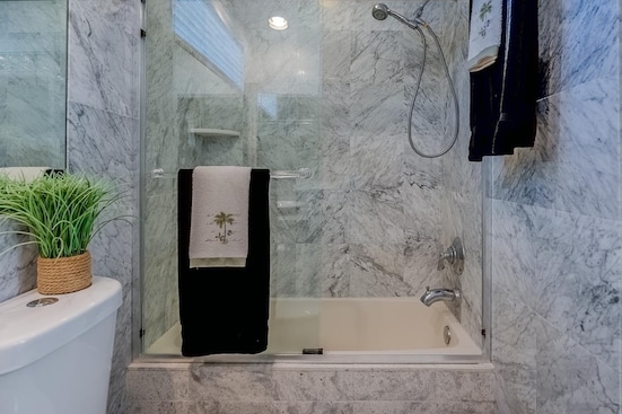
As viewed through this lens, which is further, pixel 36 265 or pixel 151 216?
pixel 151 216

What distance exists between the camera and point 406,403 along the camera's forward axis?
1186mm

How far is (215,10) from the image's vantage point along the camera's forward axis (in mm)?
1343

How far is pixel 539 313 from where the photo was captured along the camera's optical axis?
939 mm

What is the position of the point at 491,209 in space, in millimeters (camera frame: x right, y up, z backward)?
(674, -7, -1223)

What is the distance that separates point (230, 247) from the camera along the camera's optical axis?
1.21 m

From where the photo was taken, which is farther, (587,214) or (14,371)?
(587,214)

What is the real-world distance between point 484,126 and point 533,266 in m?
0.44

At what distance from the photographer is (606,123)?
2.21 ft

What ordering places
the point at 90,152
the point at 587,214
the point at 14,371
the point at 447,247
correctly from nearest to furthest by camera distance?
the point at 14,371, the point at 587,214, the point at 90,152, the point at 447,247

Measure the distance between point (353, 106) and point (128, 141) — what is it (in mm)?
1197

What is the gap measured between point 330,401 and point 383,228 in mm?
984

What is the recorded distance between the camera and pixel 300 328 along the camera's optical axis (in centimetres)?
137

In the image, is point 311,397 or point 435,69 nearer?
point 311,397

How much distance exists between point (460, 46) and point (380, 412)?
159 cm

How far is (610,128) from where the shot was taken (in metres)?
0.67

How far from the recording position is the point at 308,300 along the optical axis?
4.75ft

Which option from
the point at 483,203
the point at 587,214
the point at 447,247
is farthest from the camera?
the point at 447,247

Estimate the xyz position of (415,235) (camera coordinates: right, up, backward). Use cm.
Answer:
(61, -16, -191)

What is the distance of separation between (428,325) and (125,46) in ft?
6.20

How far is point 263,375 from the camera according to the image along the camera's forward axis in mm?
1206

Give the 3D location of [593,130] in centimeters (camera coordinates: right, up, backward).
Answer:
(62, 17, -71)

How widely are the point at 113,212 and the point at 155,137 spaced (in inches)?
13.7
